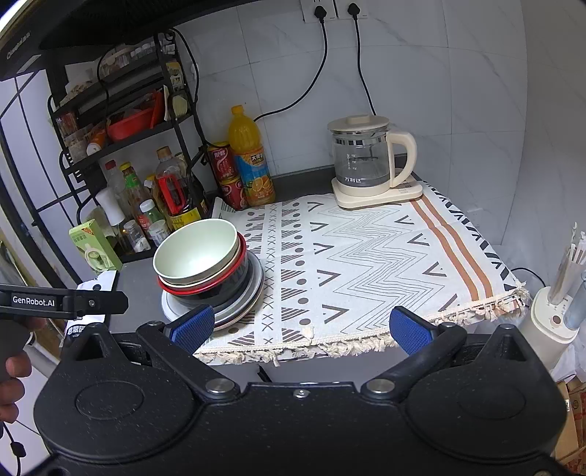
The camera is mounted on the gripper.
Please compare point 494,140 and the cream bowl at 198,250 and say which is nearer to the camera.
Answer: the cream bowl at 198,250
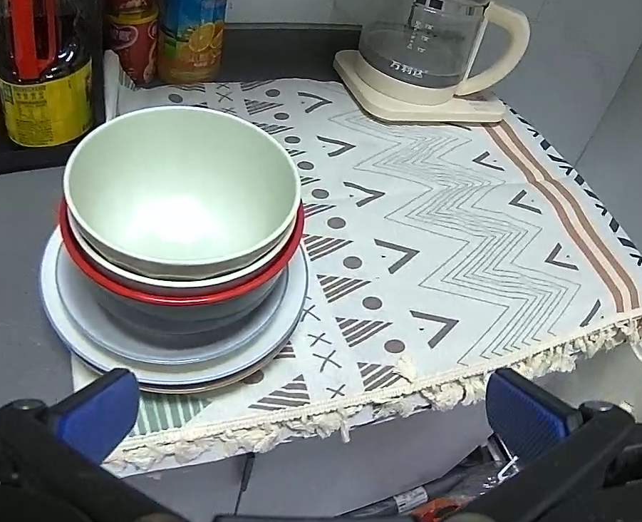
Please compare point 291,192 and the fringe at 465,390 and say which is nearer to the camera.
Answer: point 291,192
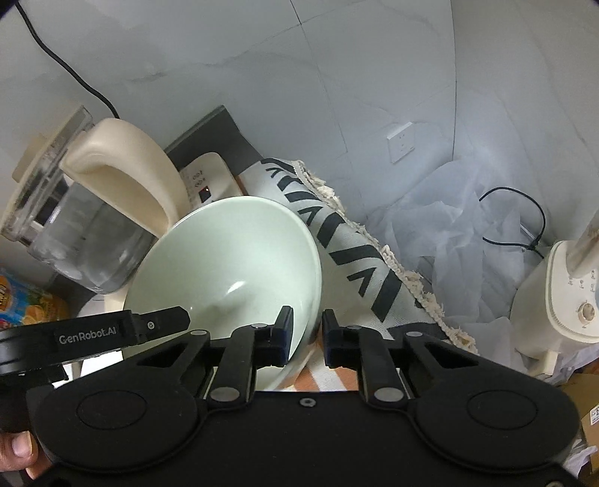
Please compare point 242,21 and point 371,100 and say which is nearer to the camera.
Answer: point 242,21
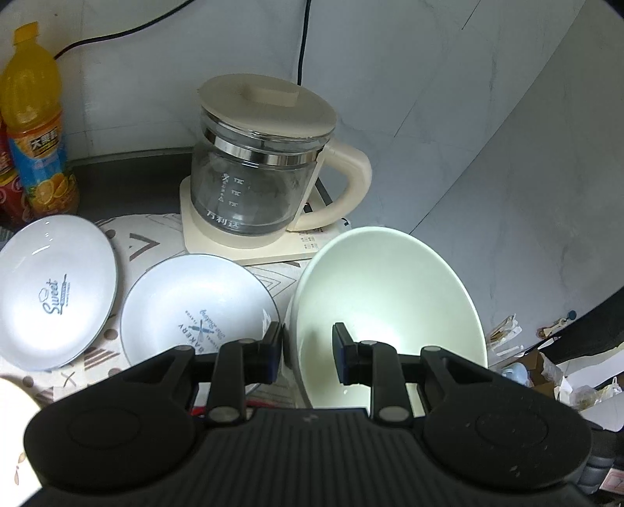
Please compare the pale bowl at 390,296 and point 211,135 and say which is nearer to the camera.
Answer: the pale bowl at 390,296
